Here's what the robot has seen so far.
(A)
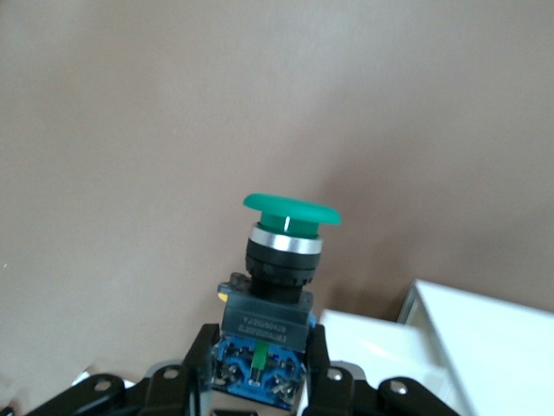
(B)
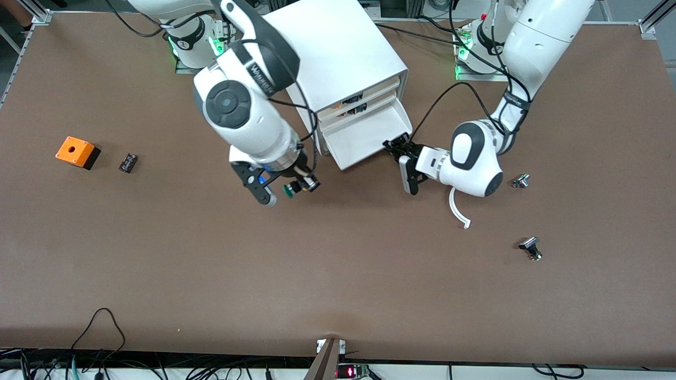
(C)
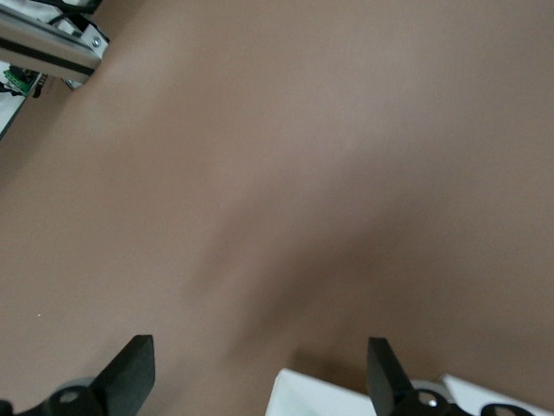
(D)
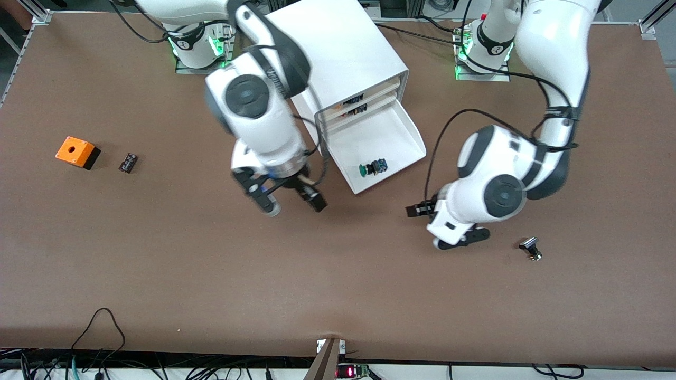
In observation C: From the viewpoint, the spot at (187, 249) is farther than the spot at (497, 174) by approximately nine centimetres.
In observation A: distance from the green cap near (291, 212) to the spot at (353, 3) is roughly thirty-one centimetres
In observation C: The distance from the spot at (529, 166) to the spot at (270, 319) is thirty-four centimetres.
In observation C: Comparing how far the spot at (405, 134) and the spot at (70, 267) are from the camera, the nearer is the spot at (405, 134).
